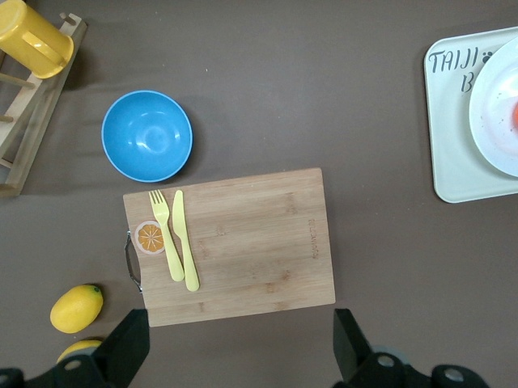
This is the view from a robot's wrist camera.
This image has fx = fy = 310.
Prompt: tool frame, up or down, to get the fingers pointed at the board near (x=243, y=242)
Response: down

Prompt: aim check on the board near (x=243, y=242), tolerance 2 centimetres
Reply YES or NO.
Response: NO

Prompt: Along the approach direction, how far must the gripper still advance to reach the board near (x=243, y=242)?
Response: 35.9 centimetres

